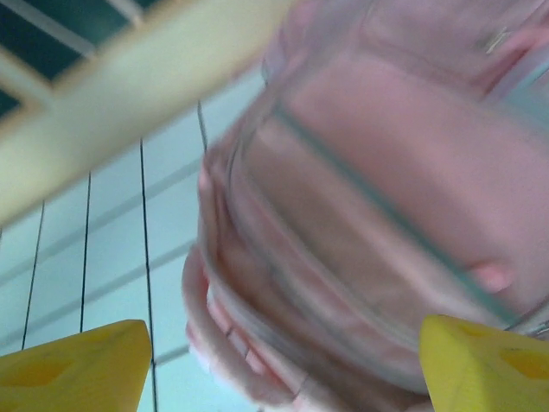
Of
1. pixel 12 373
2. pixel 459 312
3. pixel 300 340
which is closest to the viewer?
pixel 12 373

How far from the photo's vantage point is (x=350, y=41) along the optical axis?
0.280m

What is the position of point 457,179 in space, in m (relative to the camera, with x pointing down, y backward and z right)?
(-0.016, -0.205, 0.111)

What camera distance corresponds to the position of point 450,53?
247 mm

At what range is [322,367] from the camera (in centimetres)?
20.4

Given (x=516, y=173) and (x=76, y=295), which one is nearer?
(x=516, y=173)

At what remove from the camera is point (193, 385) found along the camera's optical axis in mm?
287

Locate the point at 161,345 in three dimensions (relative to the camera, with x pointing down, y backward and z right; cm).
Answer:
(13.2, -32.0, -10.7)

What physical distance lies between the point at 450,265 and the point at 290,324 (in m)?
0.102

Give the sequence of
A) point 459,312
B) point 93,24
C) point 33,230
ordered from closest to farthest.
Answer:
1. point 459,312
2. point 93,24
3. point 33,230

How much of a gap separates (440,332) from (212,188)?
0.222 m

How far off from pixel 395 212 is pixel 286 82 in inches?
5.75

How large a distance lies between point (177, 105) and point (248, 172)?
0.888 ft

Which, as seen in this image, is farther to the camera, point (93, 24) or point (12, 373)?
point (93, 24)

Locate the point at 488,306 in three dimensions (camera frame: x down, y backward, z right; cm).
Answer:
(5.2, -17.5, 11.1)

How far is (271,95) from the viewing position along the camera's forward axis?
0.933 feet

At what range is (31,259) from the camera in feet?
1.584

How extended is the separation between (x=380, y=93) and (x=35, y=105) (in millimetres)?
427

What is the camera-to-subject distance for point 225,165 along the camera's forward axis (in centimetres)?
28.9

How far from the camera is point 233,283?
241mm

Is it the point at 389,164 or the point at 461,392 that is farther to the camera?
the point at 389,164

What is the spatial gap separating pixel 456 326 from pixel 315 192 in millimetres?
155

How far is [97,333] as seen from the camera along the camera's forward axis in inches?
3.21
